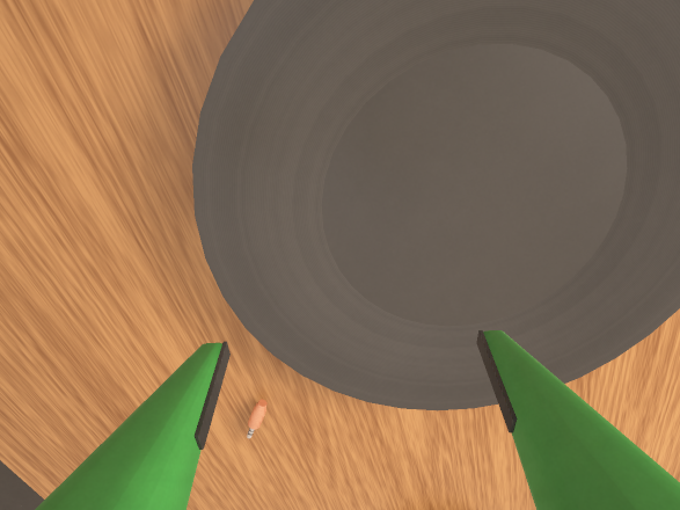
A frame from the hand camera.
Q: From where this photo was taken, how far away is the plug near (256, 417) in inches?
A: It's 11.4 inches away.
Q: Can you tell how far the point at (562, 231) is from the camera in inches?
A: Looks like 8.8 inches.
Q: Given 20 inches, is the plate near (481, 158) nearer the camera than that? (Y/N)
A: Y
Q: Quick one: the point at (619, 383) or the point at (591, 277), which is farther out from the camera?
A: My answer is the point at (619, 383).
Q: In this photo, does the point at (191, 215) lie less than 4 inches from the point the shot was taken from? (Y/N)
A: N
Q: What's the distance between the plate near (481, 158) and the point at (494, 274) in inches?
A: My estimate is 2.6 inches.
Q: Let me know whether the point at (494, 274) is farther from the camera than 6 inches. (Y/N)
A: Y
